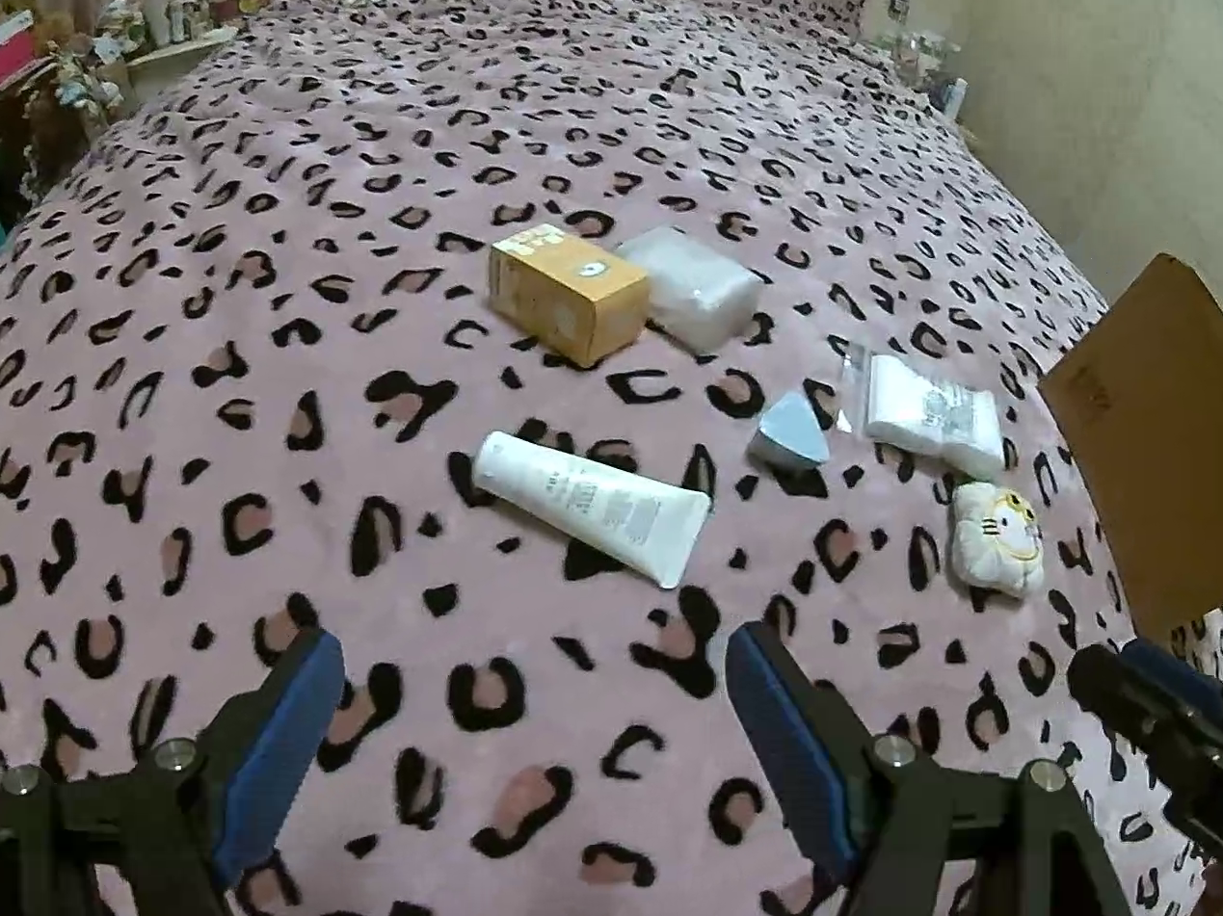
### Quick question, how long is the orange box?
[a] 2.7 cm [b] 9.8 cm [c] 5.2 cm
[b] 9.8 cm

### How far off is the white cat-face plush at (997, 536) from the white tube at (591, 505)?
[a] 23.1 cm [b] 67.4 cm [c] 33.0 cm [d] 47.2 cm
[a] 23.1 cm

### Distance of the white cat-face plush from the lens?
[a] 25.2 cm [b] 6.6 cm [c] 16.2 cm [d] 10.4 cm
[a] 25.2 cm

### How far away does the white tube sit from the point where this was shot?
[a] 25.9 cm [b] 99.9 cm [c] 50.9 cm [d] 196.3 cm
[a] 25.9 cm

